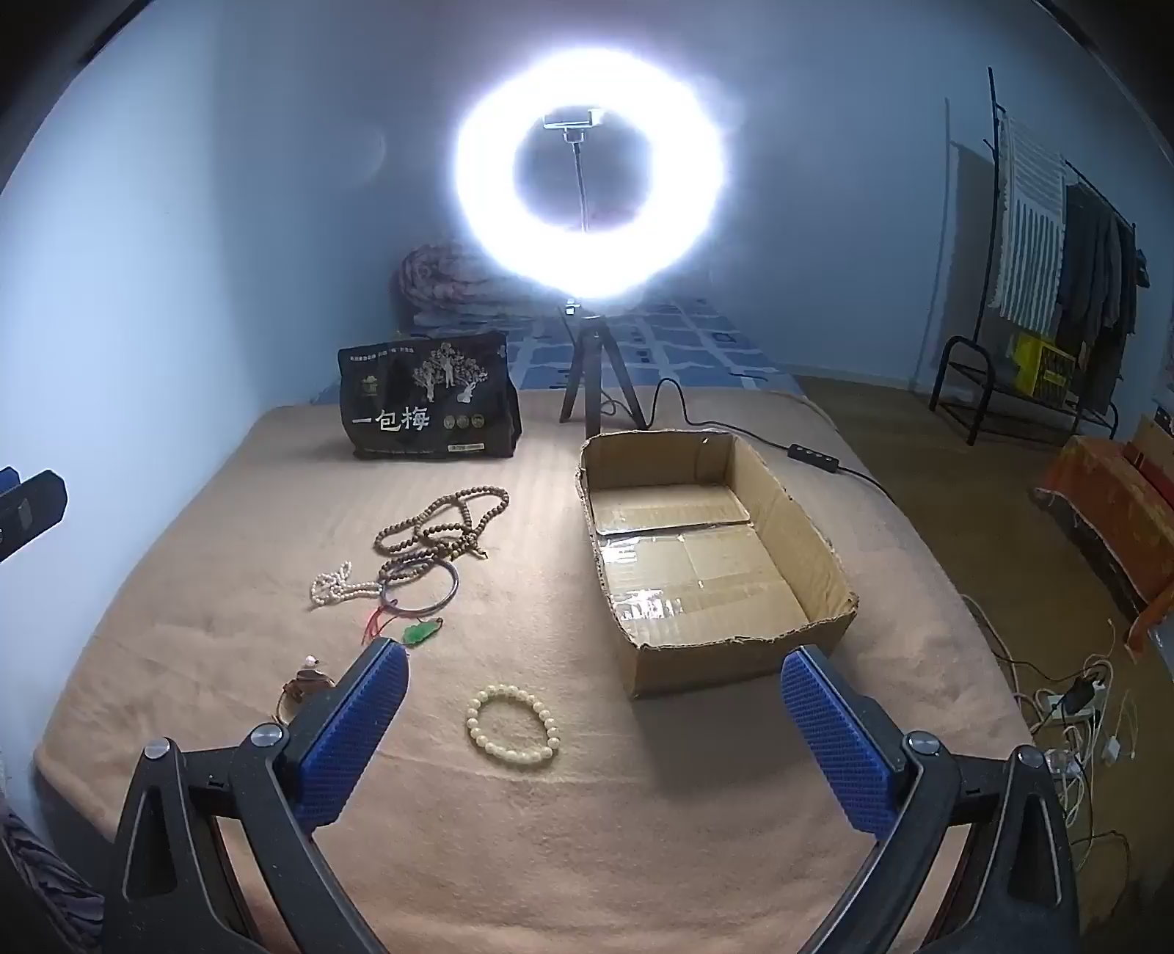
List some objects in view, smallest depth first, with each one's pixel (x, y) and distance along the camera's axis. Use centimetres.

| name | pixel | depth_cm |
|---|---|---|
| white bead necklace | [536, 755] | 25.5 |
| green jade pendant | [415, 633] | 33.1 |
| white bead necklace | [330, 588] | 37.1 |
| cardboard box | [710, 573] | 38.1 |
| black inline cable controller | [830, 464] | 52.4 |
| black snack bag | [437, 398] | 53.1 |

